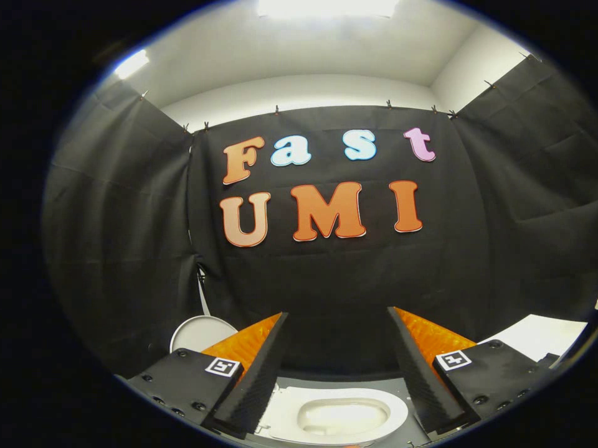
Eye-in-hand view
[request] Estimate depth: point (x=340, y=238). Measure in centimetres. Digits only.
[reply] 105.9
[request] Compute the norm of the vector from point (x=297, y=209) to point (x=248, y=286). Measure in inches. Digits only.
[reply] 23.9
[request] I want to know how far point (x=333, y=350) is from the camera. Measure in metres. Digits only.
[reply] 1.003
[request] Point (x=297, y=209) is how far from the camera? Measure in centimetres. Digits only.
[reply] 112.3
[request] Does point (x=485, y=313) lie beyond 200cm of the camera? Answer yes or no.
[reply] No.
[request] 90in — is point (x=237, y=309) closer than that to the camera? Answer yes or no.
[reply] Yes.
